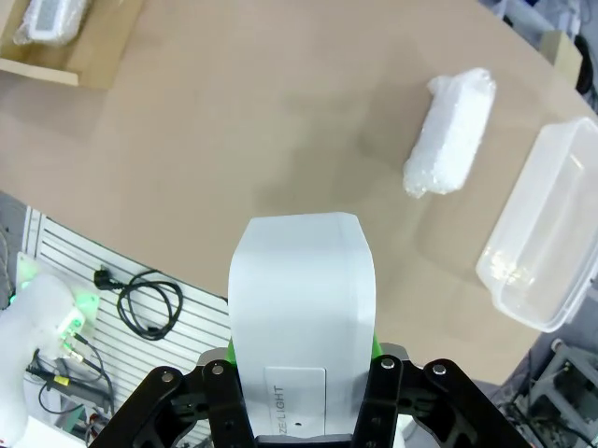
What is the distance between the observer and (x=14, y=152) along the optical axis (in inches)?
16.17

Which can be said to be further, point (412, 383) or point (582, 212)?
point (582, 212)

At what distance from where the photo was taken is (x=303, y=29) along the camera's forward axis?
1.312 ft

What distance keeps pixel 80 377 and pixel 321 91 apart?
0.857m

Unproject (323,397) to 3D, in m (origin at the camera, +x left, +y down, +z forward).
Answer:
(-0.008, 0.055, 0.103)

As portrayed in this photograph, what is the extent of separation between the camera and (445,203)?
484 mm

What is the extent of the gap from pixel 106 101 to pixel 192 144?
0.489 feet

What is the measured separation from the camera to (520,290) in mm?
542

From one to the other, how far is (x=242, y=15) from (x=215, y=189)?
0.245 meters

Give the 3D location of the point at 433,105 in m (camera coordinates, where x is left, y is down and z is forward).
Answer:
(-0.183, -0.170, 0.422)

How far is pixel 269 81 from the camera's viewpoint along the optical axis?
419 millimetres

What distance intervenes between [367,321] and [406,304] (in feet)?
1.555

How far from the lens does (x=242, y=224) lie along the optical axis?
1.556ft

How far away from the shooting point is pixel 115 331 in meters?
0.665

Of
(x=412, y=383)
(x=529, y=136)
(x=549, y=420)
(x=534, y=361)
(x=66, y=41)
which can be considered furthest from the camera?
(x=549, y=420)

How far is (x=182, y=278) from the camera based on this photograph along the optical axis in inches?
19.41

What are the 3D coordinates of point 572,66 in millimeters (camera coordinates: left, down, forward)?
(-1220, -732, 1033)

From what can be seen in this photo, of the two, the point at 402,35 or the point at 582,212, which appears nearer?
the point at 402,35

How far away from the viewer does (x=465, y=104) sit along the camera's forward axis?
0.366m

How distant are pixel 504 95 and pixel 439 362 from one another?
1.650 ft

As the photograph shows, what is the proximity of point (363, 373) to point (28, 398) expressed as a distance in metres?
1.070

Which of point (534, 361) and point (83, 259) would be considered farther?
point (534, 361)

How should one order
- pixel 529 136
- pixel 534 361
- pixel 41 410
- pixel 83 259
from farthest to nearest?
pixel 534 361 > pixel 41 410 > pixel 83 259 > pixel 529 136
